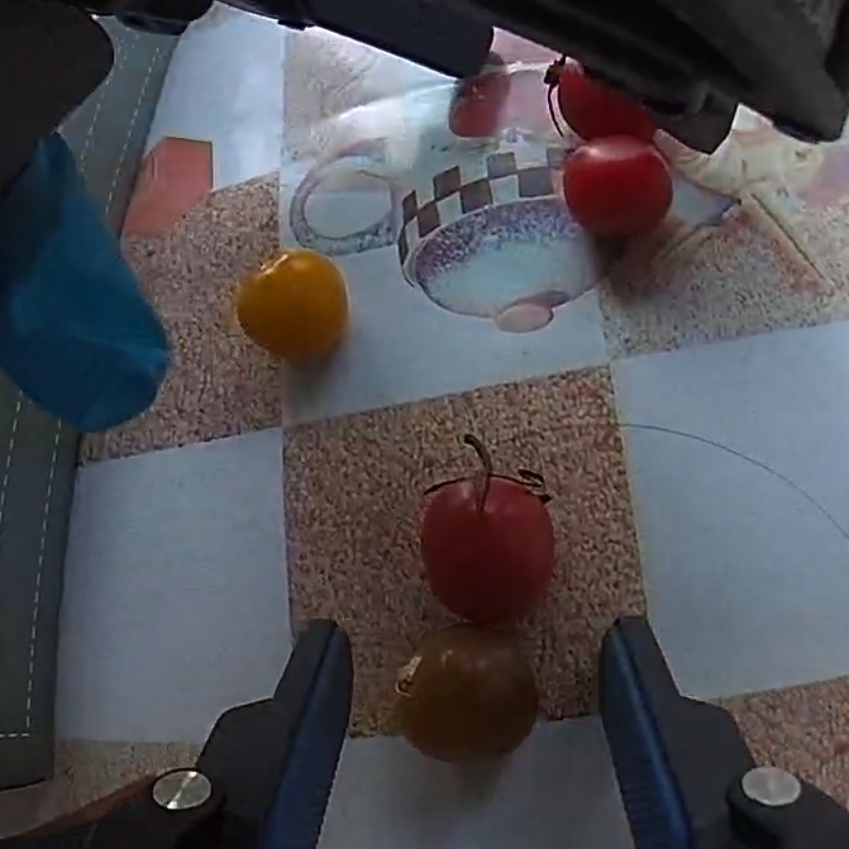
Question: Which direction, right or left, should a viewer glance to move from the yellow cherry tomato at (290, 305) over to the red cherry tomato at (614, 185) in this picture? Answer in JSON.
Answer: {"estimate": "right"}

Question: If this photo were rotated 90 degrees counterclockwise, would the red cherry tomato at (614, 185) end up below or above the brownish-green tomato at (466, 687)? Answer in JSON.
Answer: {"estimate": "above"}

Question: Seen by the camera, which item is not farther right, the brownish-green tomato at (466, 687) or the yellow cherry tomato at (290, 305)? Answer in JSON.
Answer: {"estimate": "the yellow cherry tomato"}

